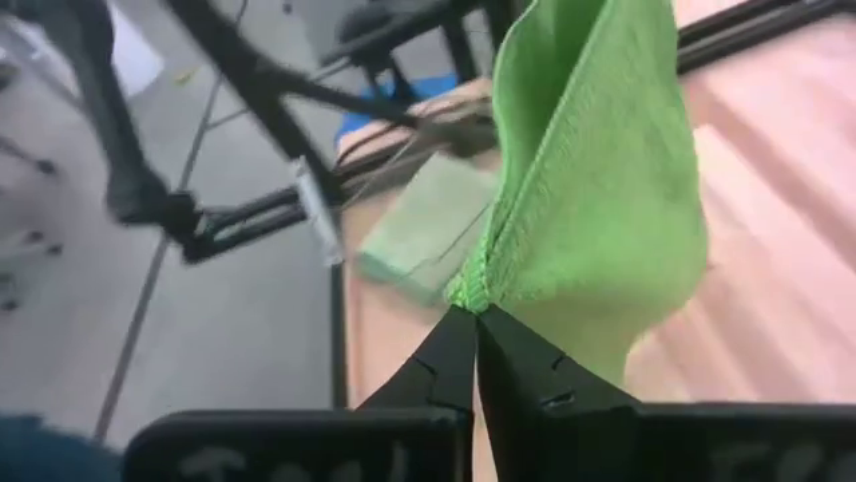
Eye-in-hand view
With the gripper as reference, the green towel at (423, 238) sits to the left.
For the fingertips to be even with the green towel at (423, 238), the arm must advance 16 in.
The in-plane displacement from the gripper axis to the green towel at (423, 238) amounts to 1 in left and 5 in down.
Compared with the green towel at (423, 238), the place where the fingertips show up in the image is lower.
